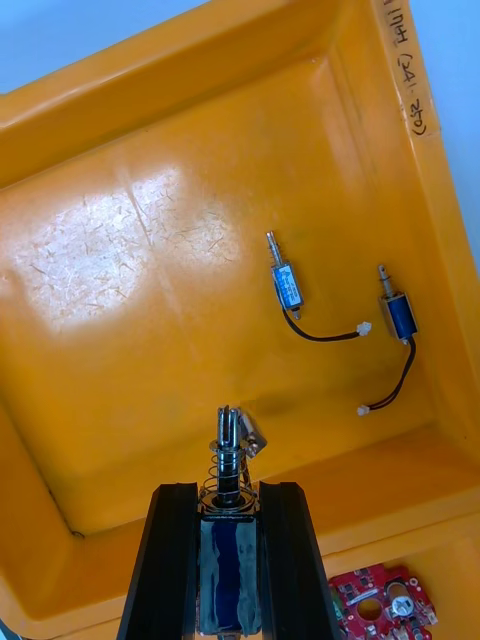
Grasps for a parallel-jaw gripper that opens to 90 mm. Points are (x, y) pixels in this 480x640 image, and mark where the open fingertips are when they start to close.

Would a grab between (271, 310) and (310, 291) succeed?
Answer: Yes

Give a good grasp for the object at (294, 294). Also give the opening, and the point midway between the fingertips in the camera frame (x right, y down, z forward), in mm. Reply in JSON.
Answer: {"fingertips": [[260, 306], [313, 274]], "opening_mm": 42, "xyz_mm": [38, -13, 269]}

